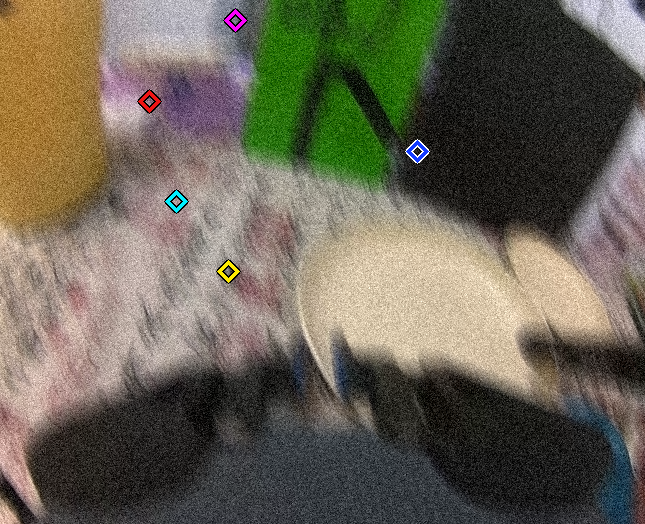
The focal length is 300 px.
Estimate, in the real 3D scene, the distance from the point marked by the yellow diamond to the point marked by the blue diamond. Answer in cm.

25.3 cm.

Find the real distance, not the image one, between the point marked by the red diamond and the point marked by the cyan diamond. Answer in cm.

18.6 cm.

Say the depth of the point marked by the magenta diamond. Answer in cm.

208.5 cm.

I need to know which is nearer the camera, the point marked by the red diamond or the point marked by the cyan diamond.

The point marked by the cyan diamond.

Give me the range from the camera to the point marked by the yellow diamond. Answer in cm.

20.8 cm.

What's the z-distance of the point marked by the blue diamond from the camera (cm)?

32.1 cm.

